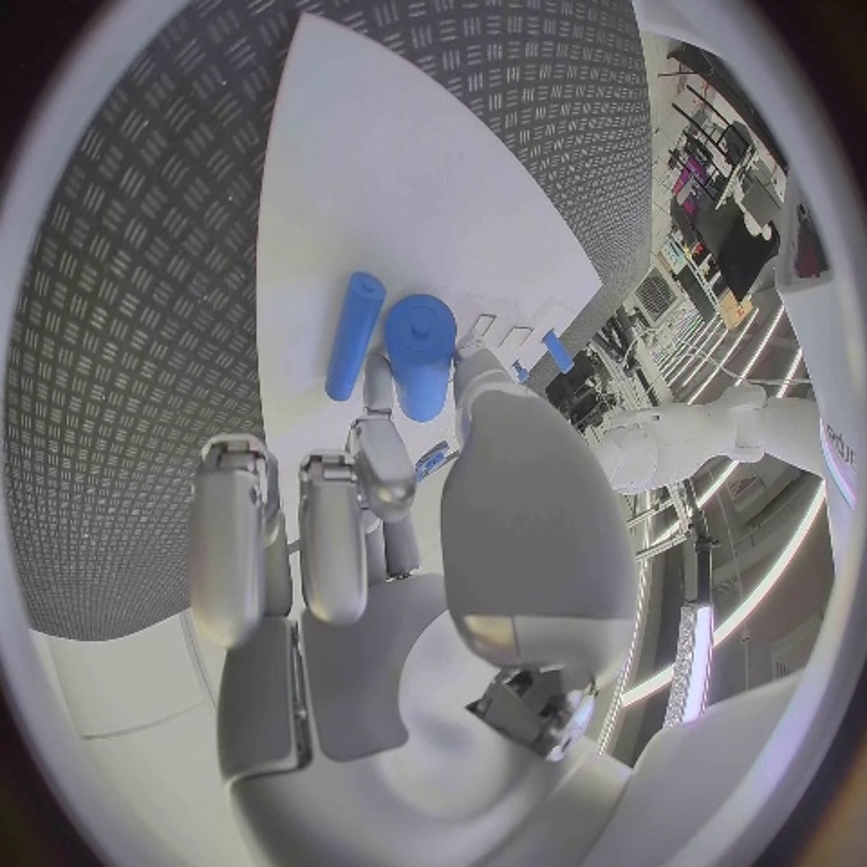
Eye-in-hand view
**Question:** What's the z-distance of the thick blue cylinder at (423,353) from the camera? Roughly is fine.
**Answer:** approx. 11 cm

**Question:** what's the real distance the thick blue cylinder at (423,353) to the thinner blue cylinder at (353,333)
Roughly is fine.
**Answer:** approx. 3 cm

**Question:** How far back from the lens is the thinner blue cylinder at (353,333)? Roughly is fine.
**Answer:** approx. 10 cm

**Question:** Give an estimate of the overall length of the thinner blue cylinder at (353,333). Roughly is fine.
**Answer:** approx. 5 cm

